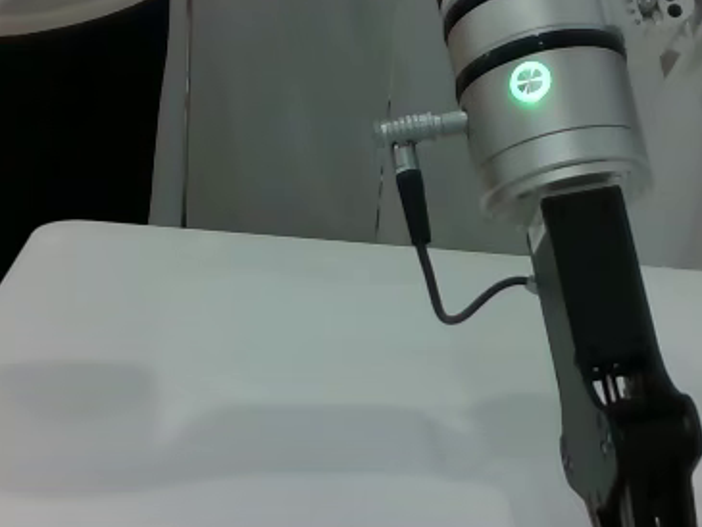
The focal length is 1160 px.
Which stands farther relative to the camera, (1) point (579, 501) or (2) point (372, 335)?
(2) point (372, 335)

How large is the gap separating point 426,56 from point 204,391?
3.578 ft

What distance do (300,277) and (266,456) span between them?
0.206m

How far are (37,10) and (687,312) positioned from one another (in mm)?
554

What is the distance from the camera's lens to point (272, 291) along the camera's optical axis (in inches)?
27.66

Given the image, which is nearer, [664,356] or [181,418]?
[181,418]

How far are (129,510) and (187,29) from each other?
116.1 cm

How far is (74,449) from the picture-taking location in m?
0.526

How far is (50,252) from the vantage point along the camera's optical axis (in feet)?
2.364

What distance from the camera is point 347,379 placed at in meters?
0.610

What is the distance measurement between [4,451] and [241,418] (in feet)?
0.355

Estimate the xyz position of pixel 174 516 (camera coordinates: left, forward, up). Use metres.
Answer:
(0.073, 0.488, -0.105)

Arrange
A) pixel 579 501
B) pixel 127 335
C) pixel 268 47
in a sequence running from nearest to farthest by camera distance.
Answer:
pixel 579 501 < pixel 127 335 < pixel 268 47

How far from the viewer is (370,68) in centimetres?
161.2

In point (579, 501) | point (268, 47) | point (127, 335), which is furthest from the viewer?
point (268, 47)

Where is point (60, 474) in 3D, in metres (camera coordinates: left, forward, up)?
(0.125, 0.508, -0.091)

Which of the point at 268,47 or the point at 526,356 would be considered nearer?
the point at 526,356

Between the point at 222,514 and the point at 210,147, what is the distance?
1192 mm

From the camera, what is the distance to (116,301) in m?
0.668

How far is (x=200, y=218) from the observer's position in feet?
5.552

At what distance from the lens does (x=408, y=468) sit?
1.761 ft

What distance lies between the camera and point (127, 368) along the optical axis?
0.598 metres

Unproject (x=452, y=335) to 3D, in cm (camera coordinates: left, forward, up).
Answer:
(-5.9, 67.0, -4.2)
